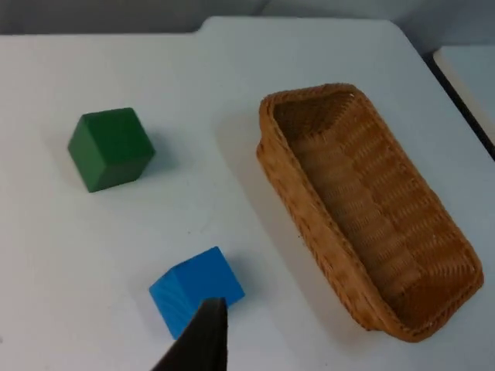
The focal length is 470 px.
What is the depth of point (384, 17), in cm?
91.7
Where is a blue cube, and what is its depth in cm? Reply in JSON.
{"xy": [196, 290], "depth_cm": 37.0}
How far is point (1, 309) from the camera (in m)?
0.340
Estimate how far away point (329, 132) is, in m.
0.640
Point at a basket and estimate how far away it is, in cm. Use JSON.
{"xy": [363, 209], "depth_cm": 60.3}
